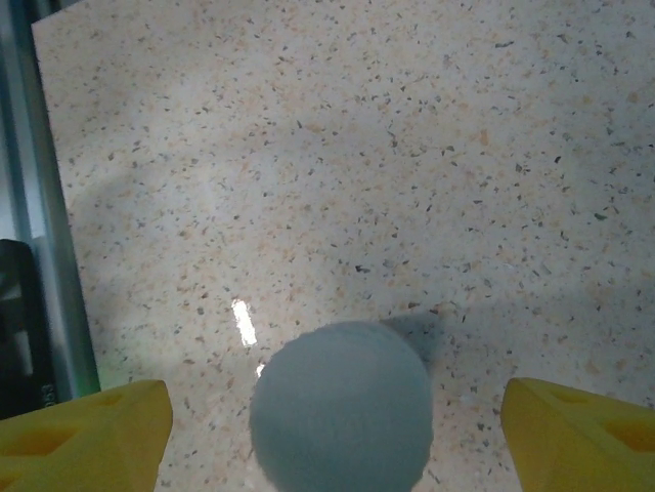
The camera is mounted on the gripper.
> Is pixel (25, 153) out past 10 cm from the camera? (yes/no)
Yes.
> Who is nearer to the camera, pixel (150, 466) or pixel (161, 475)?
Pixel (150, 466).
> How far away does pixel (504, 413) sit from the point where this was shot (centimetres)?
Roughly 9.3 cm.
